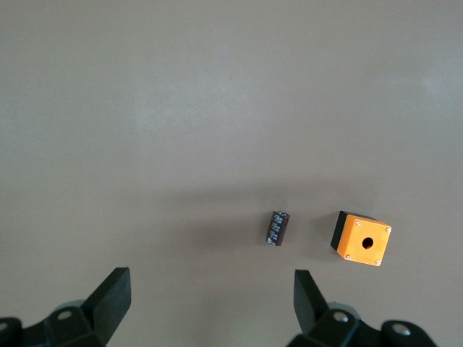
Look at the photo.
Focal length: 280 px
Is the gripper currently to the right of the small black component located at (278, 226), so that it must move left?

no

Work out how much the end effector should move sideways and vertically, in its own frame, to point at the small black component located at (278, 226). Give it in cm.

right 9.8 centimetres; down 7.9 centimetres

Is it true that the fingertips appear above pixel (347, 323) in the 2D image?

yes

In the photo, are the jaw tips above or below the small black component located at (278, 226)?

below

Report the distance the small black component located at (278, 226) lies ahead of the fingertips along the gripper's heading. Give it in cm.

35.4 centimetres

